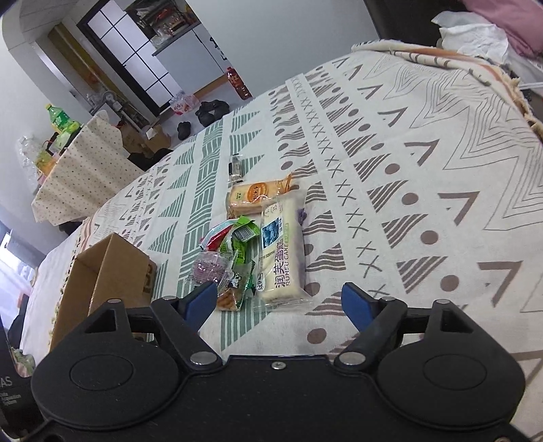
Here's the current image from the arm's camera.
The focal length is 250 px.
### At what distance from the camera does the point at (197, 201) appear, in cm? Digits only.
42.2

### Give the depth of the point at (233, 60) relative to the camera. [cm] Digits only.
125.8

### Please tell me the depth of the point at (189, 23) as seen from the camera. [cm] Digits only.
197.2

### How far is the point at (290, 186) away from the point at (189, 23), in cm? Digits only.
283.5

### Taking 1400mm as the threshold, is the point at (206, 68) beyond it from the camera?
yes

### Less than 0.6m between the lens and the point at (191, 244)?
yes

